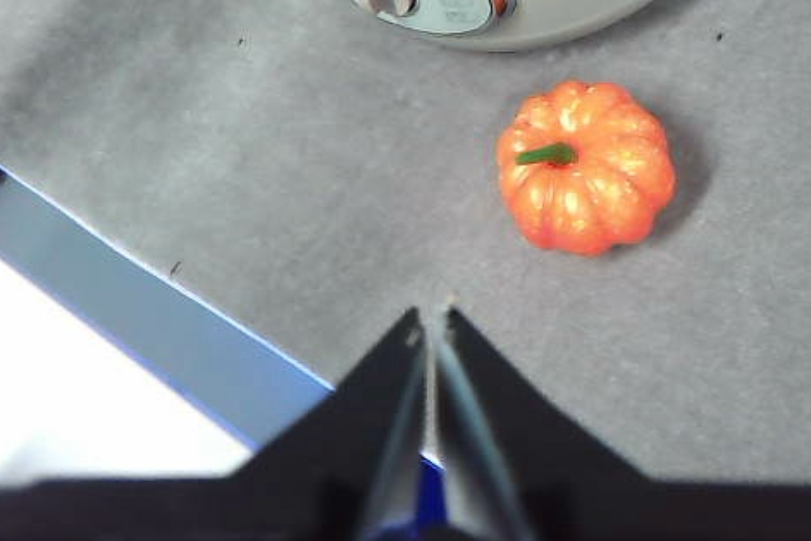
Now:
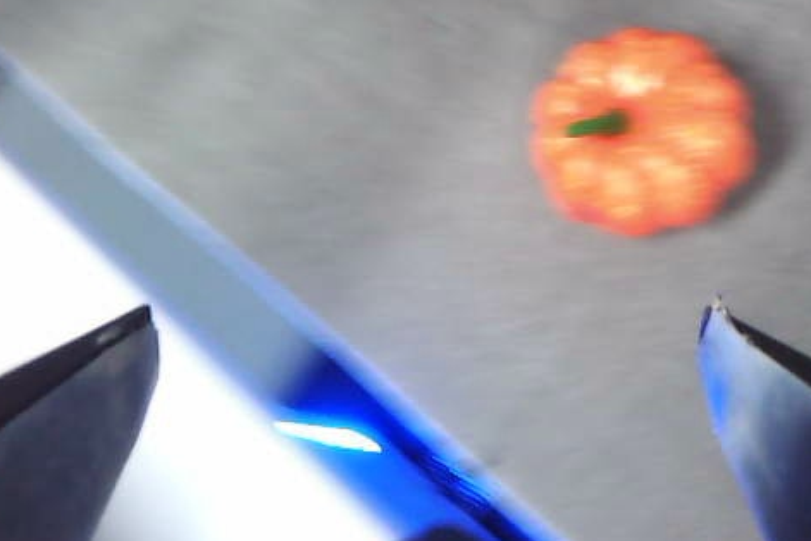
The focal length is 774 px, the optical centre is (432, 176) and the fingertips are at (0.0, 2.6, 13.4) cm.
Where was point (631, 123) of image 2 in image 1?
[573, 152]
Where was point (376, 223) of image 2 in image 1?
[364, 275]
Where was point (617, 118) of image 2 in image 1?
[561, 147]
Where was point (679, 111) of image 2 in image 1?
[612, 139]
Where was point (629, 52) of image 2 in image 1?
[566, 99]
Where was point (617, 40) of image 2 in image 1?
[555, 92]
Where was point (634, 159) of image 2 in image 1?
[579, 181]
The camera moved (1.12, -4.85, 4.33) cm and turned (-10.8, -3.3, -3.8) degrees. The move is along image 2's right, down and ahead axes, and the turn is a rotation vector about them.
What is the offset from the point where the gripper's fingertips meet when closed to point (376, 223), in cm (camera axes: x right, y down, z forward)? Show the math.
Match in image 1: (364, 275)
Lens distortion: small
Corrected for the turn = (364, 275) rotated by (10.8, 3.3, 3.8) degrees = (408, 125)
Shift in y = 125 - 223 = -98 px
Pixels from centre = 125 - 176 = -51 px
Depth = (focal length * move down - pixels from centre * move ahead) / shift = (774 * (-4.85) - (-51) * 4.33) / (-98) = (-3753.9 - (-220.83)) / (-98) = -3533.07 / (-98) = 36.1 cm
Right of the camera = (x - centre x) * depth / focal length = (376 - 432) * 36.1 / 774 = -2.6 cm
Down from the camera = (y - centre y) * depth / focal length = (223 - 176) * 36.1 / 774 = 2.2 cm
Offset = (right, down, depth) - fingertips = (-2.6, 2.2, 36.1) - (0.0, 2.6, 13.4) = (-2.6, -0.4, 22.7) cm
Between the fingers? no
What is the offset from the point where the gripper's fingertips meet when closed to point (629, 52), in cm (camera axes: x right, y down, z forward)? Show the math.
Match in image 1: (566, 99)
Lens distortion: small
Corrected for the turn = (566, 99) rotated by (10.8, 3.3, 3.8) degrees = (628, -44)
Shift in y = -44 - 52 = -96 px
Pixels from centre = -44 - 176 = -220 px
Depth = (focal length * move down - pixels from centre * move ahead) / shift = (774 * (-4.85) - (-220) * 4.33) / (-96) = (-3753.9 - (-952.6)) / (-96) = -2801.3 / (-96) = 29.2 cm
Right of the camera = (x - centre x) * depth / focal length = (629 - 432) * 29.2 / 774 = 7.4 cm
Down from the camera = (y - centre y) * depth / focal length = (52 - 176) * 29.2 / 774 = -4.7 cm
Offset = (right, down, depth) - fingertips = (7.4, -4.7, 29.2) - (0.0, 2.6, 13.4) = (7.4, -7.3, 15.8) cm
Between the fingers? no
